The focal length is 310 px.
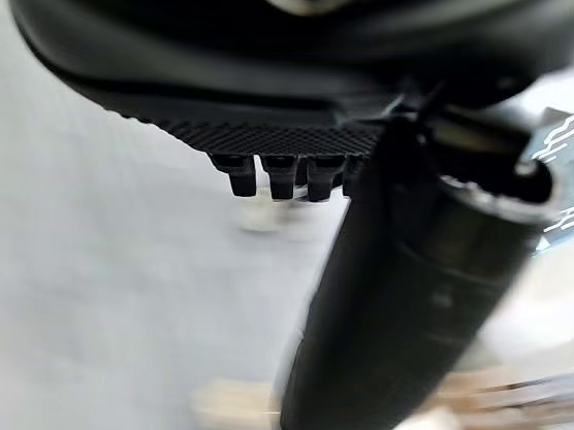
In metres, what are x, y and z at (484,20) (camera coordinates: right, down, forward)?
(0.026, -0.025, 0.041)

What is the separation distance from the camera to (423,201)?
0.04 m

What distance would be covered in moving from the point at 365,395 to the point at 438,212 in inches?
1.79

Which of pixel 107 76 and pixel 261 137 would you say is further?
pixel 261 137

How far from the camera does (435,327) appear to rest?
5.1 centimetres

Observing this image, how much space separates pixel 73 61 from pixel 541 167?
0.07 m

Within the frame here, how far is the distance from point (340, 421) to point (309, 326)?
25 mm

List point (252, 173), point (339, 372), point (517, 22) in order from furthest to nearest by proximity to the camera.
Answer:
point (252, 173)
point (339, 372)
point (517, 22)

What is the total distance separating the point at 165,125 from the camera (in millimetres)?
70

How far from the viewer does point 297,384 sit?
0.08 meters

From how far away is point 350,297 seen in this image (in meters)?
0.06

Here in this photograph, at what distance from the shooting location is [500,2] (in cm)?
4.0

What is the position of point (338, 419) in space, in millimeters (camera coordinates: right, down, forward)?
(13, 50, 73)

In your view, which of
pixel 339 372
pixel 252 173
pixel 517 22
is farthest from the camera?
pixel 252 173

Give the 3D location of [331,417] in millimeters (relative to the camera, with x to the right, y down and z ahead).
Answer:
(11, 50, 73)

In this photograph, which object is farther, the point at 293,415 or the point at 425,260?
the point at 293,415

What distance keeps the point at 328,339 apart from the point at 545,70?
59mm

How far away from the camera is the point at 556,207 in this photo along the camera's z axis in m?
0.04

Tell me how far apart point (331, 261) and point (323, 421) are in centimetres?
4.4

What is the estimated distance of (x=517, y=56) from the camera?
0.04 metres

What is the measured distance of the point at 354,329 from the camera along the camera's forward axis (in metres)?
0.06

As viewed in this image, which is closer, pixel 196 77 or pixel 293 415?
pixel 196 77

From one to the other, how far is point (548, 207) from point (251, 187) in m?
0.14
